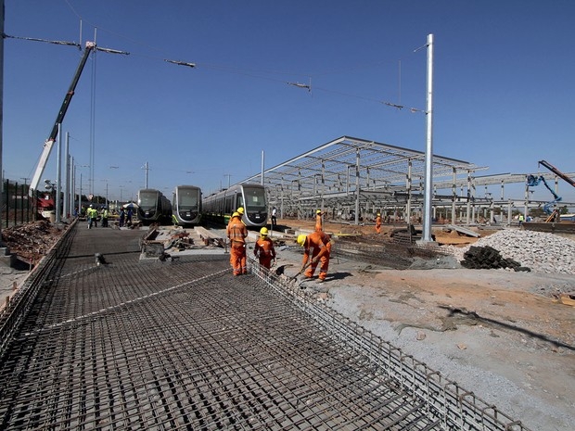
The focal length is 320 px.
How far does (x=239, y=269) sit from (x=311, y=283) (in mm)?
1605

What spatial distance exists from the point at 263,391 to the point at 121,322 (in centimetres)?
243

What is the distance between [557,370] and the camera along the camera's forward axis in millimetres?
3355

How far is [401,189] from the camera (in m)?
26.1

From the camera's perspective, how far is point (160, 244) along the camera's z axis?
10.2 metres

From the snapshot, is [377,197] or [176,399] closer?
[176,399]

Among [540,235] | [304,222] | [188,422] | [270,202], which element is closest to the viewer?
[188,422]

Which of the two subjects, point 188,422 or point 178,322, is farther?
point 178,322

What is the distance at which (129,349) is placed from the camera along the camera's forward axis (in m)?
3.40

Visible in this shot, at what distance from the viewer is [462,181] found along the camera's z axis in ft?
95.6

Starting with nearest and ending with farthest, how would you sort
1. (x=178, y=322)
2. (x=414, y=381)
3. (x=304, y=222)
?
1. (x=414, y=381)
2. (x=178, y=322)
3. (x=304, y=222)

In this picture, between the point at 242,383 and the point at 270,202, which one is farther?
the point at 270,202

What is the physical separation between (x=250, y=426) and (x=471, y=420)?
163 cm

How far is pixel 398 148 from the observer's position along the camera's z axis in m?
22.4

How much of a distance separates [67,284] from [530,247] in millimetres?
13676

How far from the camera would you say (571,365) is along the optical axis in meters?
3.47

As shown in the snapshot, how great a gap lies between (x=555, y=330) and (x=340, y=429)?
388 cm

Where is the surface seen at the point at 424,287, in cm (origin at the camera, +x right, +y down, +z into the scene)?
(285, 151, 671)

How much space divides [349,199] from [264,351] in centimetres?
2614

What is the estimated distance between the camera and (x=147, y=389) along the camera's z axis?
272 cm

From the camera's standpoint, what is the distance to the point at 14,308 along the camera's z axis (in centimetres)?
395

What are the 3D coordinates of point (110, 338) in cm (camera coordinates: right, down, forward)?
(-202, 141, 367)

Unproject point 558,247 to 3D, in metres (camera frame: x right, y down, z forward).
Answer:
(9.48, 1.10, 11.24)
